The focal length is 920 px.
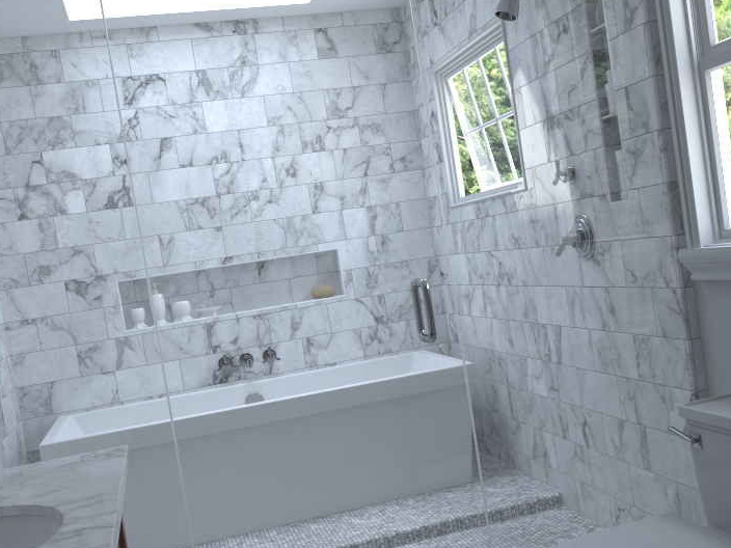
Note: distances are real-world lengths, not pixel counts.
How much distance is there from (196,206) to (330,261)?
3.44 ft

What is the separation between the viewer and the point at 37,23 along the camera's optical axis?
282 inches

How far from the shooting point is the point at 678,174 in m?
2.72

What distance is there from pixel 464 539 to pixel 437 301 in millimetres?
2135

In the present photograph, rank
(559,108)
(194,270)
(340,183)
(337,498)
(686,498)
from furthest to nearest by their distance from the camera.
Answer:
(340,183)
(194,270)
(559,108)
(337,498)
(686,498)

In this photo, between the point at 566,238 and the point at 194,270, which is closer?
the point at 566,238

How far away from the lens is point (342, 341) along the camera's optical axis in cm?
654

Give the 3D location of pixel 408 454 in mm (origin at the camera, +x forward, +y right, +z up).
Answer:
(5670, 268, -1117)

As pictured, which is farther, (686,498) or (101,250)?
(101,250)

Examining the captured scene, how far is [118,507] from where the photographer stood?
1.72 metres

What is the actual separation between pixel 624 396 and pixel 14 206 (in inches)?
176

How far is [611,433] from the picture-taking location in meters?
5.34

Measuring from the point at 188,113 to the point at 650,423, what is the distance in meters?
4.11

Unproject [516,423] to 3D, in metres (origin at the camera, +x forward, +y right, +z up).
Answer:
(5.98, 0.99, -0.99)

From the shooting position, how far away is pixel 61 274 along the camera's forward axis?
21.7ft

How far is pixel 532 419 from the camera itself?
5.83m

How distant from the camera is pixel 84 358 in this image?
639cm

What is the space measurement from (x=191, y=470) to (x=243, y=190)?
2.29m

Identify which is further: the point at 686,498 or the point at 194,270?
the point at 194,270

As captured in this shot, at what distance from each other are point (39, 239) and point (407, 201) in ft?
8.80

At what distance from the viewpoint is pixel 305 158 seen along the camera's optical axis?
7076 millimetres

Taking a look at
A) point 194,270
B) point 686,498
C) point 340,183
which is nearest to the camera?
point 686,498

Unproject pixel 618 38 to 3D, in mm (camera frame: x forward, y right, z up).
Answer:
(6143, 1698, 1578)
